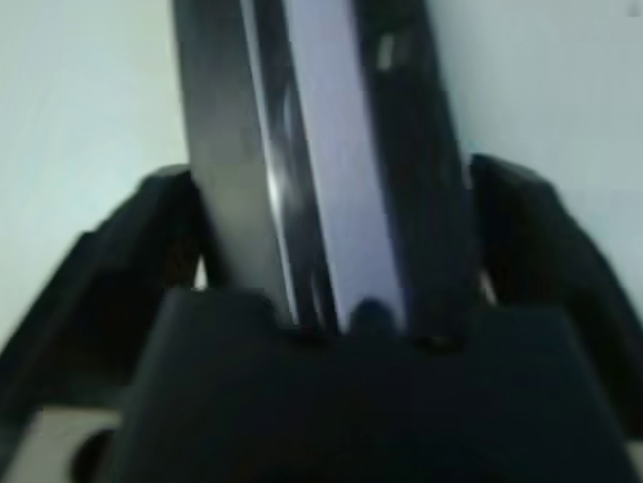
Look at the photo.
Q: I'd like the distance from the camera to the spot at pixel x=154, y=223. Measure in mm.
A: 86 mm.
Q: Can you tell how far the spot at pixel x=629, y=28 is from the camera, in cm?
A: 11.5 cm.
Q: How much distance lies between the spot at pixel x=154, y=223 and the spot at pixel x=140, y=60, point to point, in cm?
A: 6.5 cm.
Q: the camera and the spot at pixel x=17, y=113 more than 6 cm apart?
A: Yes.
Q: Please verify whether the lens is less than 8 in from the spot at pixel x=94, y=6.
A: Yes.
